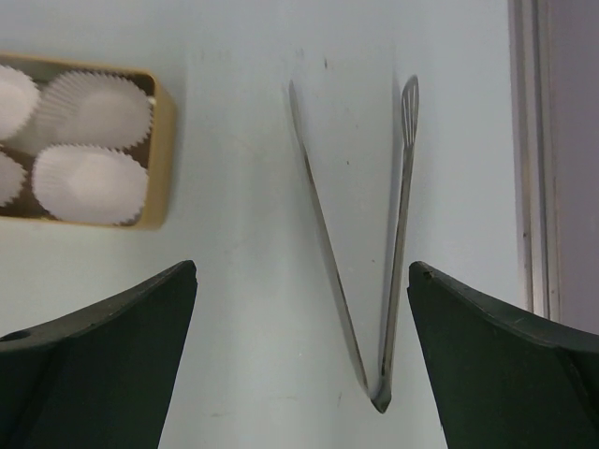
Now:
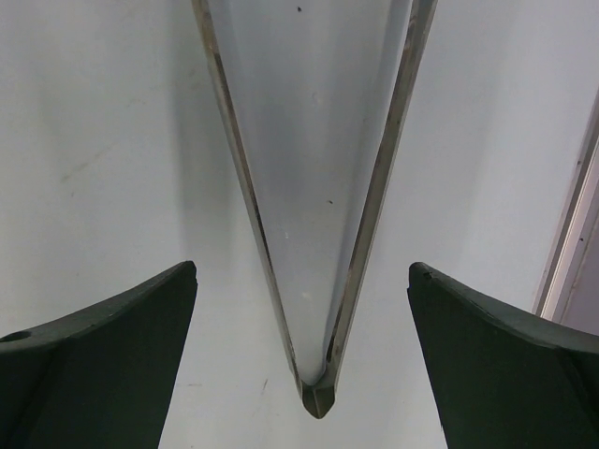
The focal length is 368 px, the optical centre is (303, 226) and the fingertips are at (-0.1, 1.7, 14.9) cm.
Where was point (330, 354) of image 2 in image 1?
[384, 369]
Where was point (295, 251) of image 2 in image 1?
[355, 289]
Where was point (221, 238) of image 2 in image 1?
[311, 287]
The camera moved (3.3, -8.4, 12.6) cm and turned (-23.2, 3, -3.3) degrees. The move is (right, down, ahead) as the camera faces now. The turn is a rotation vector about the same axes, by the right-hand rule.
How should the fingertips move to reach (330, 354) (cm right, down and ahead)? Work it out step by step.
In image 1: (384, 369)
Lens distortion: small
With the camera's turn undone = (384, 369) rotated by (23.2, -3, 3.3) degrees = (355, 216)
Disparity in y = 216 - 354 = -138 px
Pixels from centre = 216 - 226 = -10 px
Depth = (focal length × move down - pixels from centre × move ahead) / disparity = (368 × (-8.4) - (-10) × 12.6) / (-138) = (-3091.2 - (-126)) / (-138) = -2965.2 / (-138) = 21.5 cm
Right of the camera = (x - centre x) × depth / focal length = (330 - 303) × 21.5 / 368 = 1.6 cm
Down from the camera = (y - centre y) × depth / focal length = (354 - 226) × 21.5 / 368 = 7.5 cm
From the fingertips = (right, down, depth) - fingertips = (1.6, 7.5, 21.5) - (-0.1, 1.7, 14.9) = (1.7, 5.8, 6.6) cm
Would the fingertips close on that exact spot? no
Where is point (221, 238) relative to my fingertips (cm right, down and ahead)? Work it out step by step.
In image 1: (311, 287)
Lens distortion: small
With the camera's turn undone = (311, 287) rotated by (23.2, -3, 3.3) degrees = (292, 136)
Disparity in y = 136 - 238 = -102 px
Pixels from centre = 136 - 226 = -90 px
Depth = (focal length × move down - pixels from centre × move ahead) / disparity = (368 × (-8.4) - (-90) × 12.6) / (-102) = (-3091.2 - (-1134)) / (-102) = -1957.2 / (-102) = 19.2 cm
Right of the camera = (x - centre x) × depth / focal length = (221 - 303) × 19.2 / 368 = -4.3 cm
Down from the camera = (y - centre y) × depth / focal length = (238 - 226) × 19.2 / 368 = 0.6 cm
From the fingertips = (right, down, depth) - fingertips = (-4.3, 0.6, 19.2) - (-0.1, 1.7, 14.9) = (-4.2, -1.1, 4.3) cm
Would the fingertips close on that exact spot? no
